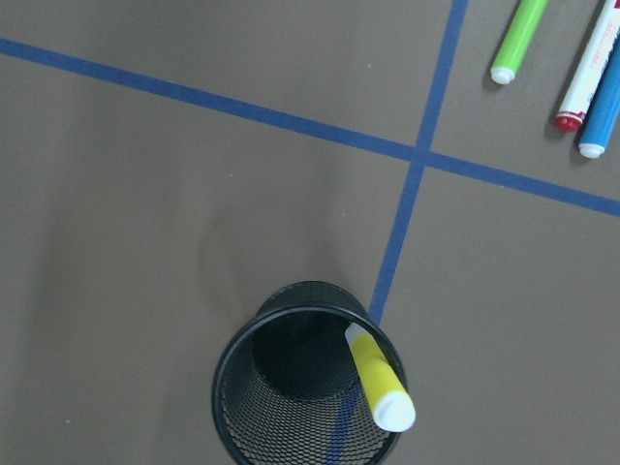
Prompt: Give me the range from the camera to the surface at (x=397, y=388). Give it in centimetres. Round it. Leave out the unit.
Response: 19

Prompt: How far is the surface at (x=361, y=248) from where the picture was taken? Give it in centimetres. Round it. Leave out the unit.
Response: 30

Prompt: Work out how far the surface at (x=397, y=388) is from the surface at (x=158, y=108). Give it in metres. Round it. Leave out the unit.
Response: 0.23

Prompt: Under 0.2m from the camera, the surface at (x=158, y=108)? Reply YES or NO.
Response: NO

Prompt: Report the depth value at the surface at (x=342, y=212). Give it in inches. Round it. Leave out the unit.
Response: 12

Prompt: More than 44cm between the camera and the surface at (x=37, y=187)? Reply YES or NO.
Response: NO

